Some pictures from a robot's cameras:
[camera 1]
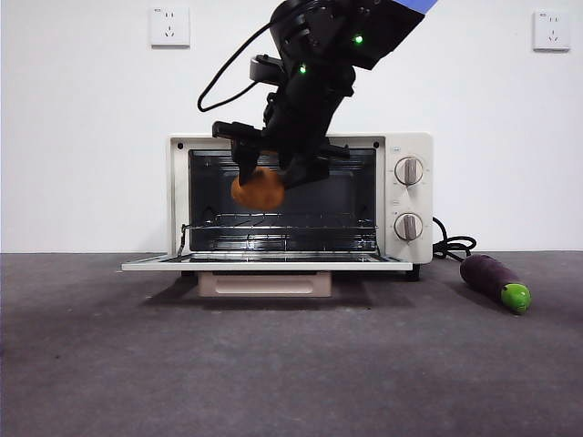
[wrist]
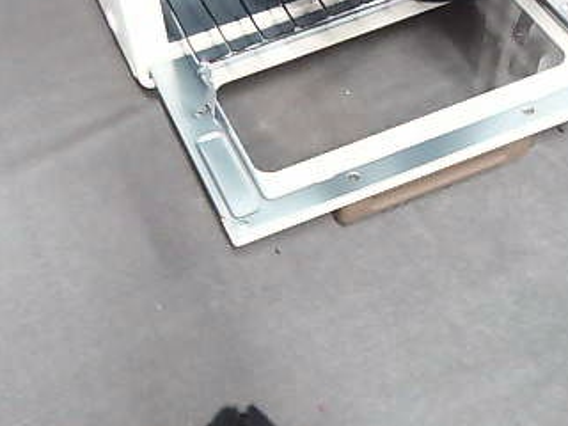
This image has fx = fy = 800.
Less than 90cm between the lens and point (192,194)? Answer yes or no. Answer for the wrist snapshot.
Yes
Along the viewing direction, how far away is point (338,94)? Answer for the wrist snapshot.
59.6cm
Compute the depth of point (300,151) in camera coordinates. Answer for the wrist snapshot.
56.8cm
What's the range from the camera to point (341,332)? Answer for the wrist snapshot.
48.7cm
